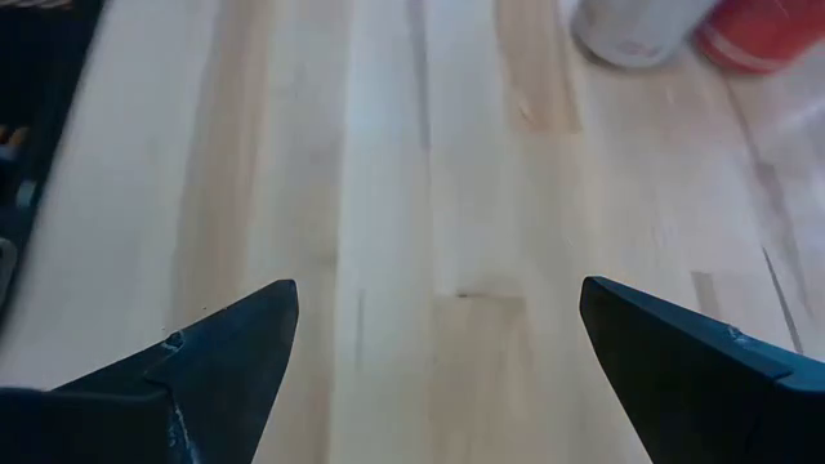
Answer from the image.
For the silver soda can at pixel (632, 31) versus the red can at pixel (757, 32), the item nearer the tool tip is the silver soda can.
